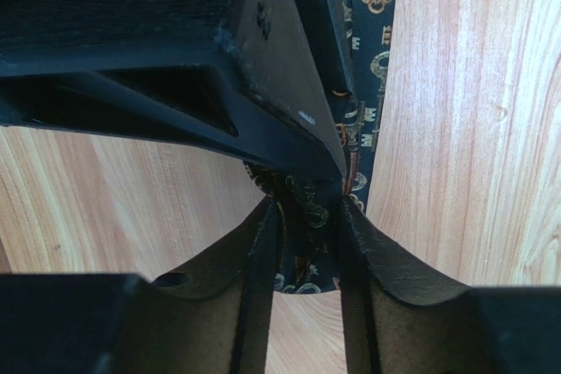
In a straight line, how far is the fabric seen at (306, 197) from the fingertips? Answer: about 0.9 inches
